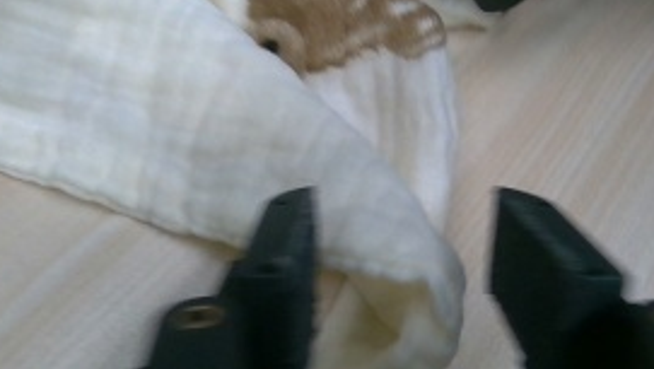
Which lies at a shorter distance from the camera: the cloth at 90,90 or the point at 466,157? The cloth at 90,90
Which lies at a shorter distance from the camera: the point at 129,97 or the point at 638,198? The point at 129,97
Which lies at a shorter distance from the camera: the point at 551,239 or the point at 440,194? The point at 551,239
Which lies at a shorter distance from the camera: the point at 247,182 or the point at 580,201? The point at 247,182
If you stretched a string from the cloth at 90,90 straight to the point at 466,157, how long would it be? 4 in
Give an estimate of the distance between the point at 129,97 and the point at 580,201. 5 in
